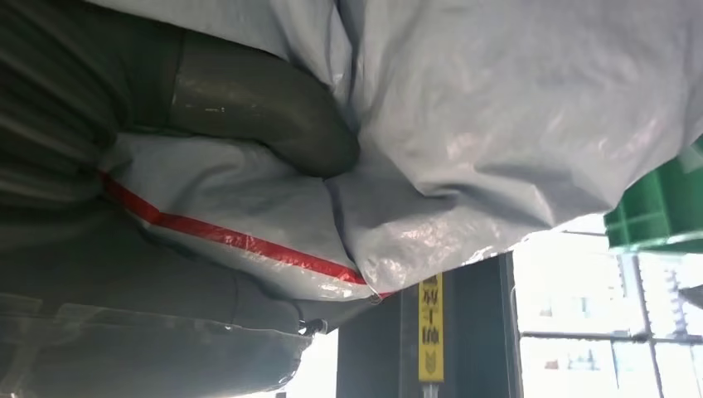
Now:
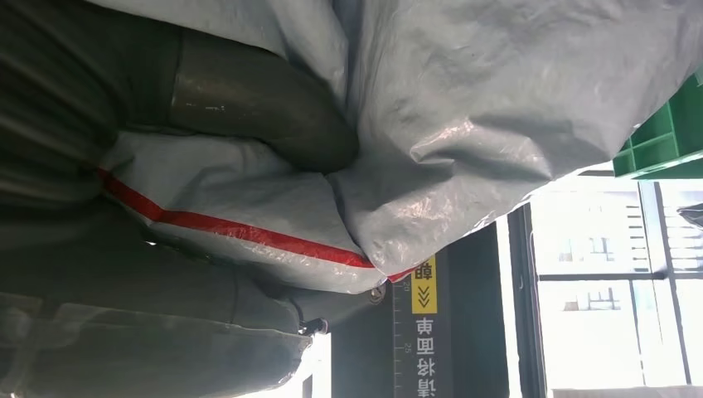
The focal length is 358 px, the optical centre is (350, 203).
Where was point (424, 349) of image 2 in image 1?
out of view
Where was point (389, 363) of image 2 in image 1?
out of view
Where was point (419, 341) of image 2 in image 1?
out of view
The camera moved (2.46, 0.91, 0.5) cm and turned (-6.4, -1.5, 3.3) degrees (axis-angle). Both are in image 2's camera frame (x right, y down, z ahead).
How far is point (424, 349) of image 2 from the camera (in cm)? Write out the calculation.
Match in image 1: out of view, so can't triangulate
Depth ~ 28.9 cm
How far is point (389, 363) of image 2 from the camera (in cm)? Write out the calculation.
Match in image 1: out of view, so can't triangulate
Depth ~ 28.3 cm
